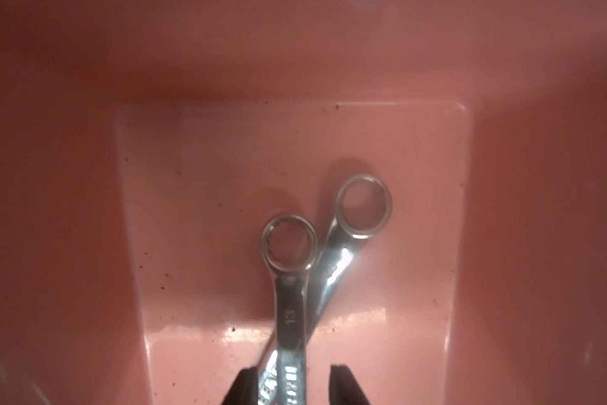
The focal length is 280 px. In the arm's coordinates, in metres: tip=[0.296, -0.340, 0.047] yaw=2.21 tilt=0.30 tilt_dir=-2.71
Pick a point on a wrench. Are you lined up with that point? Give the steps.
Wrench: at (289, 306)
Spot straight below the gripper: (295, 335)
Offset right in the image: about -0.002 m
Offset up in the image: about 0.012 m
Image right, in the arm's axes = (cos(yaw), sin(yaw)) = (cos(2.21), sin(2.21)) = (-0.597, 0.803)
Image up, in the arm's axes = (-sin(yaw), cos(yaw)) = (-0.803, -0.597)
Move = offset right * image right + offset up * image up = -0.002 * (-0.597, 0.803) + 0.012 * (-0.803, -0.597) = (-0.008, -0.009) m
Goal = tip + move = (0.296, -0.340) + (-0.008, -0.009) = (0.288, -0.349) m
Distance to move = sqrt((-0.008)^2 + (-0.009)^2) = 0.012 m
Lined up (within 0.02 m)? 0.012 < 0.02, so yes
